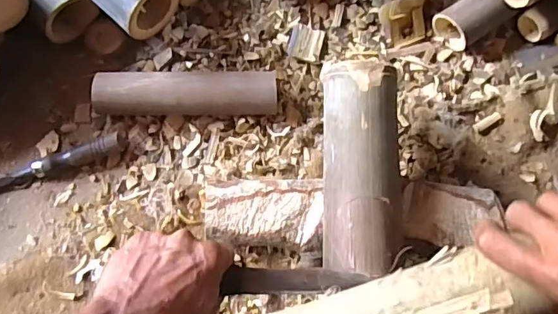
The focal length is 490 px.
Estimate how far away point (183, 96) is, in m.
0.587
